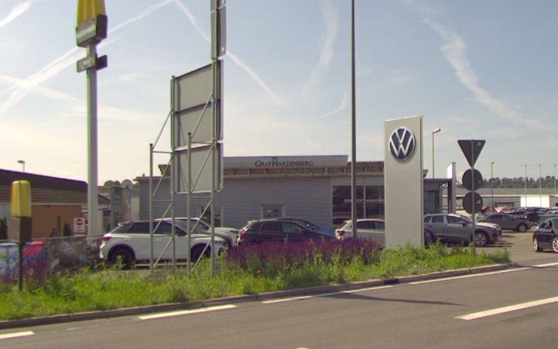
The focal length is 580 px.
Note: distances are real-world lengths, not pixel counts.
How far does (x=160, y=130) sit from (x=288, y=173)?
55.6 ft

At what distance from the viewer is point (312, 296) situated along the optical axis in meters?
9.97

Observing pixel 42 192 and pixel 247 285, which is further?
pixel 42 192

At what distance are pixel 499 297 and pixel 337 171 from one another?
65.8 feet

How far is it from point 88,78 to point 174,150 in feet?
71.8

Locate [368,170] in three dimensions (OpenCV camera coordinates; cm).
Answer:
(460, -19, 2936)

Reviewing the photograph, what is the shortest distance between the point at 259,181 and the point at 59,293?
67.3 ft

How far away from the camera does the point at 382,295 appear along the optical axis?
9944 millimetres

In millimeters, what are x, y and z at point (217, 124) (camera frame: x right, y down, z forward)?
(-1160, -917, 11348)

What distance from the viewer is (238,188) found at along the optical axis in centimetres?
2939

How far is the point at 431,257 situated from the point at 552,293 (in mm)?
4928

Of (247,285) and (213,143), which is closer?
(247,285)

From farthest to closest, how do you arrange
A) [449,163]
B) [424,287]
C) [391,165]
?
[449,163] → [391,165] → [424,287]

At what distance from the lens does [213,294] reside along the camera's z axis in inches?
380

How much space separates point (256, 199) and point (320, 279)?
18432 millimetres

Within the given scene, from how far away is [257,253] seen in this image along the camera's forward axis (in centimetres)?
1152

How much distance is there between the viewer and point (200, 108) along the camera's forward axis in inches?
472

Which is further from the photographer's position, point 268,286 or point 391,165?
point 391,165

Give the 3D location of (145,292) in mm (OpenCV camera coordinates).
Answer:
(-2105, 1802, 9345)

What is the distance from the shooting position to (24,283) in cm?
1023

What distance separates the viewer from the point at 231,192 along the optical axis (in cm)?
2937

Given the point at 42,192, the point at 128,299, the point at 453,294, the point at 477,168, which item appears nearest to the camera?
the point at 128,299

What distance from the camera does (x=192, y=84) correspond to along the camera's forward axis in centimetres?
1228
